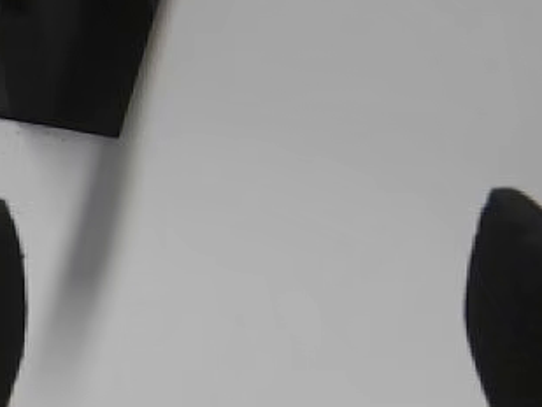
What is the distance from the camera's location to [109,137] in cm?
38.3

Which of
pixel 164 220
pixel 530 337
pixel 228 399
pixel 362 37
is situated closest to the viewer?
pixel 530 337

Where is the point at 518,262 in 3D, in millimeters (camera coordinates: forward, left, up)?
(104, -29, -7)

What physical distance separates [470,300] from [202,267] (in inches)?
9.40

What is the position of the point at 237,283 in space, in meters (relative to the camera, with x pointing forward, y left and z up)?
(0.356, 0.014, -0.032)

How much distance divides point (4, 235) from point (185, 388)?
23.4cm

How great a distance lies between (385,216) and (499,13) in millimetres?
146

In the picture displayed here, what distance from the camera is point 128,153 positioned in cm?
38.0

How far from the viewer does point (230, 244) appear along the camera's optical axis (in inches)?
14.35

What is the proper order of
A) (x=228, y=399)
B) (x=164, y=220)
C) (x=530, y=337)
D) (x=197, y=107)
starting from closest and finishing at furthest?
(x=530, y=337) < (x=228, y=399) < (x=164, y=220) < (x=197, y=107)

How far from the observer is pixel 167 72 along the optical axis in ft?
1.33

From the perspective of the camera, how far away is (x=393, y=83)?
0.42 meters

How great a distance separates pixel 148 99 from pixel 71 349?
4.76 inches

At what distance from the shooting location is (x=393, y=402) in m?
0.34

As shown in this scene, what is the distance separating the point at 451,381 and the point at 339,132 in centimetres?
11.9

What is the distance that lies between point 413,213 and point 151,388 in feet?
0.44

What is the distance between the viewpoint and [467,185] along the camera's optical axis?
393 mm

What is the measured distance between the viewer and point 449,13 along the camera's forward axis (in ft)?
1.46

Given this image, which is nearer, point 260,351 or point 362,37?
point 260,351

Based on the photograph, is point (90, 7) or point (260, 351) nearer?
point (260, 351)

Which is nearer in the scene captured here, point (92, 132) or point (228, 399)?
point (228, 399)

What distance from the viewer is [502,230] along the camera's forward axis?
10.9cm

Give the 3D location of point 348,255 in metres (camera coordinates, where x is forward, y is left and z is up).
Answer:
(0.368, -0.032, -0.021)
